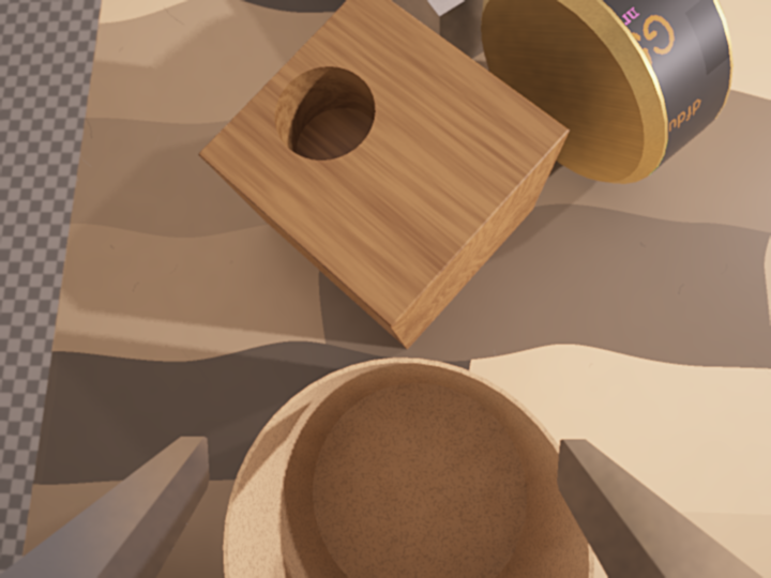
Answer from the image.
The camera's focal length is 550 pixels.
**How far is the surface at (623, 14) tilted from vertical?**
78 deg

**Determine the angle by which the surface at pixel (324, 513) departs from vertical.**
90 deg

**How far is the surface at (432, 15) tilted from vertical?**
1 deg

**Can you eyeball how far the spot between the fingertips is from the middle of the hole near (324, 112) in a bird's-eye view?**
10 cm

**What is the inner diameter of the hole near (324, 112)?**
3 cm

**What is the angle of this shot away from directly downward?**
13 deg

